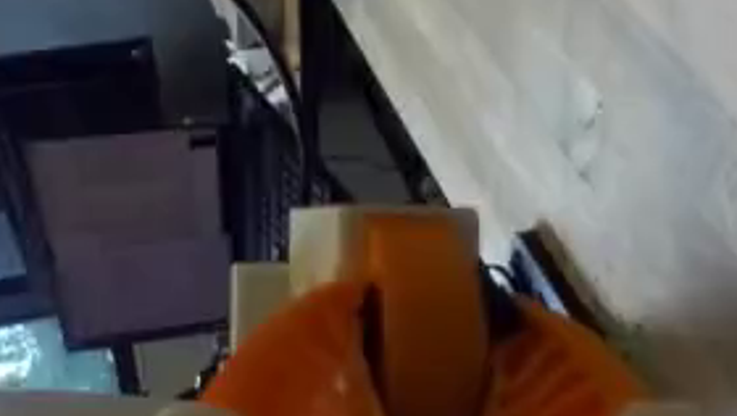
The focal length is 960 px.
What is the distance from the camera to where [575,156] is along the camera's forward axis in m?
0.47

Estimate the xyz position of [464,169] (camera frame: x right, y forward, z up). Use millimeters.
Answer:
(62, 623, 24)

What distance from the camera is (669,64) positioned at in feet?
1.27

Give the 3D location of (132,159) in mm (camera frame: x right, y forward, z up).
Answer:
(-292, 1225, 59)

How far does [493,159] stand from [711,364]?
222mm

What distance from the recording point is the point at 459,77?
0.61 m

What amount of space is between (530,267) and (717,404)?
0.15 metres

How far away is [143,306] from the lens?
125.6 centimetres

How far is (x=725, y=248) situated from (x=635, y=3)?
0.11 metres

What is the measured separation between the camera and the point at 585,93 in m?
0.46

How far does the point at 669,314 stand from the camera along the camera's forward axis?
40.7 centimetres

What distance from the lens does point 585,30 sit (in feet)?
1.48

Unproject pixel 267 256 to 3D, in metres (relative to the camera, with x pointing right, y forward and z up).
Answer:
(-0.122, 1.173, -0.060)

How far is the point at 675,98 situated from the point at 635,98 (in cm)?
3.0

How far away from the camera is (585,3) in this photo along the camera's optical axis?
448mm

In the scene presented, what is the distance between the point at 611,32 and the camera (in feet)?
1.41

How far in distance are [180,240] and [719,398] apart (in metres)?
0.93
